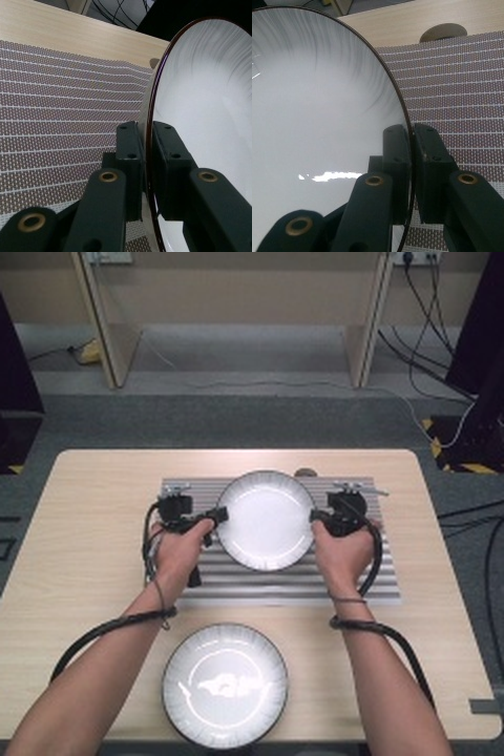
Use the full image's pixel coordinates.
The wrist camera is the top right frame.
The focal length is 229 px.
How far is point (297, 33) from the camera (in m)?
0.13
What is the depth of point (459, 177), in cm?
7.0
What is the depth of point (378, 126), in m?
0.13
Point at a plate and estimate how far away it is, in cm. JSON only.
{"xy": [279, 130], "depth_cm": 16.6}
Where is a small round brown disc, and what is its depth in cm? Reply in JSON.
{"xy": [441, 33], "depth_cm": 25.0}
